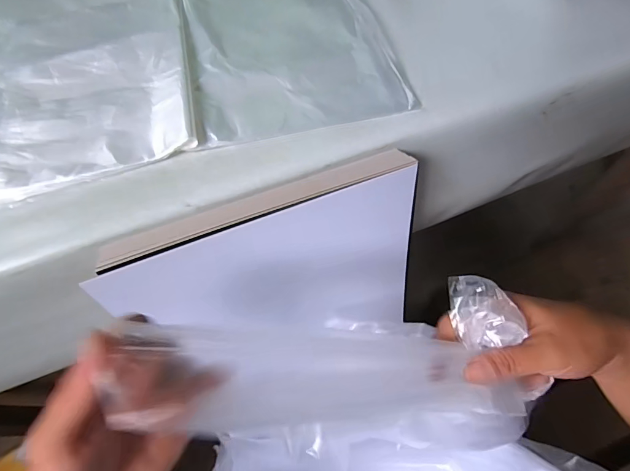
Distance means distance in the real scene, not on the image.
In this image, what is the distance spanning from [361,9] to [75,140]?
0.34 metres

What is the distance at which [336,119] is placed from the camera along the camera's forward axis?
0.33 m

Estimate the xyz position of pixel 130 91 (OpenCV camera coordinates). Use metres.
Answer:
(-0.184, -0.145, 0.374)

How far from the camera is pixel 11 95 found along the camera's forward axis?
0.37 meters

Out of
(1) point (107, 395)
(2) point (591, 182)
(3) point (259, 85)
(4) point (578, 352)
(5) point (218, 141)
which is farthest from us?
(2) point (591, 182)

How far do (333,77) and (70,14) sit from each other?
0.37m

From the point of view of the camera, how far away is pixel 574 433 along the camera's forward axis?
0.66 metres

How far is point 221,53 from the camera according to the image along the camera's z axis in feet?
1.30

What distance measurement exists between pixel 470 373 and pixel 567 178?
4.242 feet

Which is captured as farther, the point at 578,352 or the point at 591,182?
the point at 591,182

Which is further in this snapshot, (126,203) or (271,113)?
(271,113)

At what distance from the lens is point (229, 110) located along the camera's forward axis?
0.34 m

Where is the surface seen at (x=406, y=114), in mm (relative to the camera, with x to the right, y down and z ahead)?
(82, -108, 328)

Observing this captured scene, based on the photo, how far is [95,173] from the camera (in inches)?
12.33

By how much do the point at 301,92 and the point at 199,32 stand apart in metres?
0.16

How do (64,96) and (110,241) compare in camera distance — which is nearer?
(110,241)

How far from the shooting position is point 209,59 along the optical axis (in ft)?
1.28

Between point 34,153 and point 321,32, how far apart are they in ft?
1.01

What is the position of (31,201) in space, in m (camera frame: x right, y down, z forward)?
(-0.230, -0.028, 0.307)

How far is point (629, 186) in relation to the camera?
1.16 metres

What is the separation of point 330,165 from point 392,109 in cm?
8.1

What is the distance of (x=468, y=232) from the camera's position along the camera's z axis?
3.363 ft

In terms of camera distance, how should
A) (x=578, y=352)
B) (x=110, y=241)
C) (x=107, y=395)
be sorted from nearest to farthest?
(x=107, y=395) → (x=578, y=352) → (x=110, y=241)
